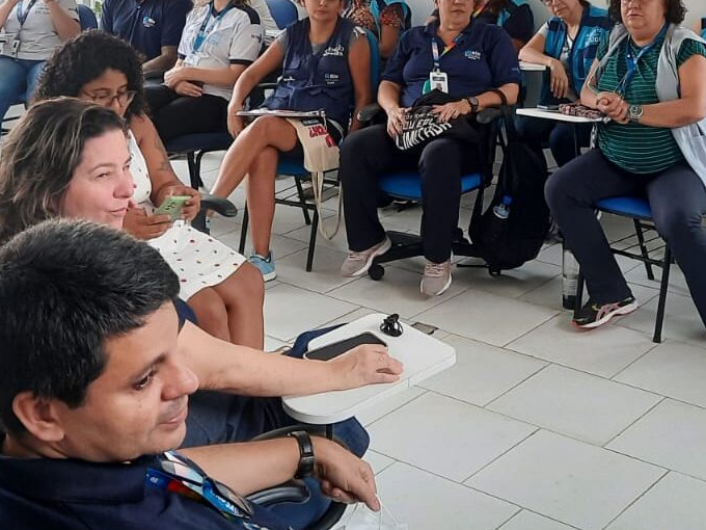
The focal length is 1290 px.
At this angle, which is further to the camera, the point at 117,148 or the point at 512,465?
the point at 512,465

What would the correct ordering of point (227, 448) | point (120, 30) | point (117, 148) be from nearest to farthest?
1. point (227, 448)
2. point (117, 148)
3. point (120, 30)

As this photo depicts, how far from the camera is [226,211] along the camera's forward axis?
3.61 metres

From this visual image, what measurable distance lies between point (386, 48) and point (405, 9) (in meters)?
0.58

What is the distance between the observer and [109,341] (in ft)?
4.30

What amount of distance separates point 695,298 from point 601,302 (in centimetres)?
33

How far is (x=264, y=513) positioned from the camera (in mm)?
1869

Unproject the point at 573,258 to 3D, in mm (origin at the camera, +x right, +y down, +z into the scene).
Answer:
(773, -24, 4498)

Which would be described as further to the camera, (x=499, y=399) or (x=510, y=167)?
(x=510, y=167)

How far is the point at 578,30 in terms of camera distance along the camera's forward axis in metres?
5.54

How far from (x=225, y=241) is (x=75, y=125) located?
122 inches

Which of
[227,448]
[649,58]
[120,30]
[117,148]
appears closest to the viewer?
[227,448]

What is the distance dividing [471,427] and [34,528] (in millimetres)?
2403

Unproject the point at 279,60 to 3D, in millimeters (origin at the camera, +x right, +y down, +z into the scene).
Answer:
(-307, -861, 5460)

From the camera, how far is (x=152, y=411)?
1.35m

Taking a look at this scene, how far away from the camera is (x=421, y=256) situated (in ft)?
16.7

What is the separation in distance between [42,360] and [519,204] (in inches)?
147

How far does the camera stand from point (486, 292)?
4.77 meters

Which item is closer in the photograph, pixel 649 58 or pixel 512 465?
pixel 512 465

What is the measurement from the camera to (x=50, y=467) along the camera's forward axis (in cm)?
126

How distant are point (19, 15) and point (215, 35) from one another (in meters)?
1.36

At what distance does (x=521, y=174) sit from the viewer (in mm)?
4925

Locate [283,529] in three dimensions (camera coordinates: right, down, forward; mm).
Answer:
(-83, 321, 1581)
